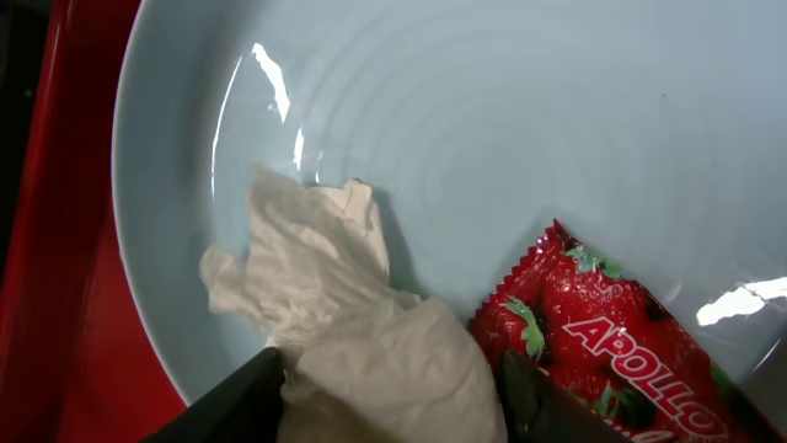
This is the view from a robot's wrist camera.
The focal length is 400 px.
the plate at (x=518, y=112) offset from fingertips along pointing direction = 31 mm
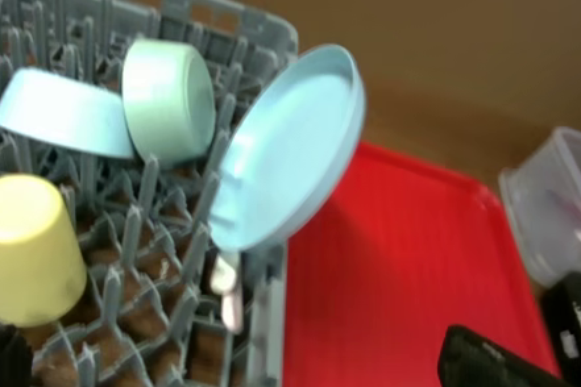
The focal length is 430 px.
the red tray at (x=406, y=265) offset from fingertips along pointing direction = 317 mm
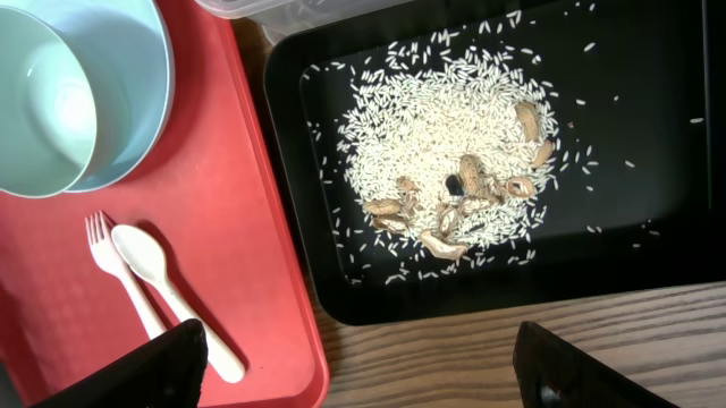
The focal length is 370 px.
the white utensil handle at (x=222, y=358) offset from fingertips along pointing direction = 148 mm
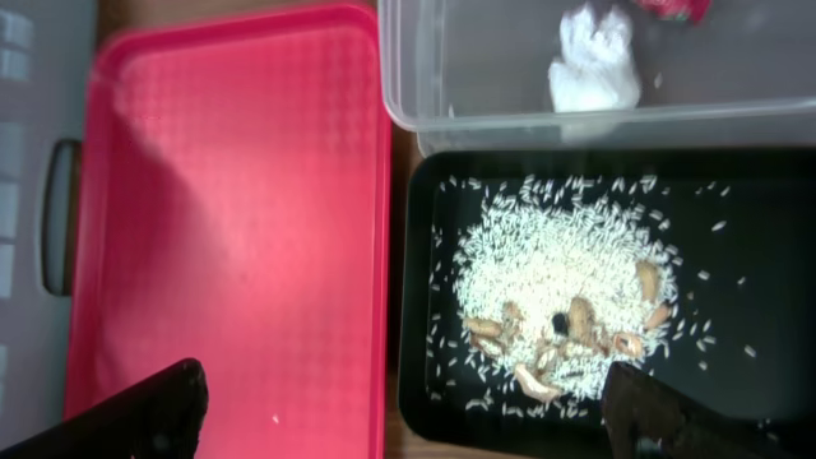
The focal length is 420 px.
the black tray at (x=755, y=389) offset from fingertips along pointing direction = 116 mm
